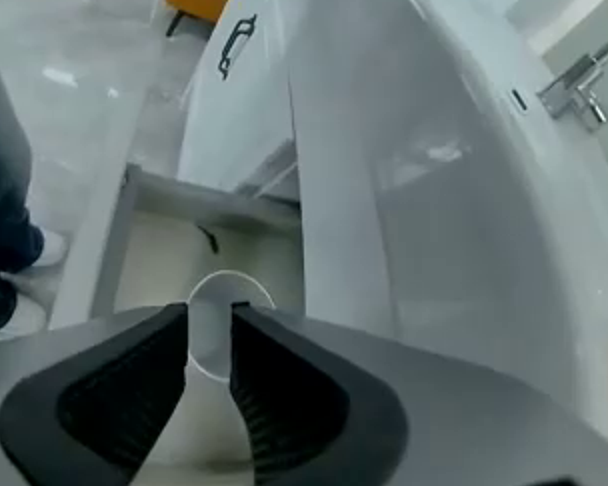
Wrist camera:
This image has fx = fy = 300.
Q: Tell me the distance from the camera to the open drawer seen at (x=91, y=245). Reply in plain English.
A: From the viewpoint of this photo, the open drawer seen at (x=91, y=245) is 0.138 meters away.
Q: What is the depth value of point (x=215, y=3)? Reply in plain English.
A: In camera coordinates, point (x=215, y=3) has a depth of 0.856 meters.
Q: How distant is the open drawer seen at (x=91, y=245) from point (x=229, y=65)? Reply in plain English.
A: Taking depth into account, point (x=229, y=65) and the open drawer seen at (x=91, y=245) are 0.465 meters apart.
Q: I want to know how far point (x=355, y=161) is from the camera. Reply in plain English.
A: The distance from the camera to point (x=355, y=161) is 0.173 meters.
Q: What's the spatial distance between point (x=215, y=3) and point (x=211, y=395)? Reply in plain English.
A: Taking depth into account, point (x=215, y=3) and point (x=211, y=395) are 1.211 meters apart.
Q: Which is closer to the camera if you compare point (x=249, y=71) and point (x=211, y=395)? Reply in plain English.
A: Of point (x=249, y=71) and point (x=211, y=395), the shallower in depth is point (x=211, y=395).
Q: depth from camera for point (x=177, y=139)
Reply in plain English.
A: The z-distance from the camera to point (x=177, y=139) is 0.893 meters.
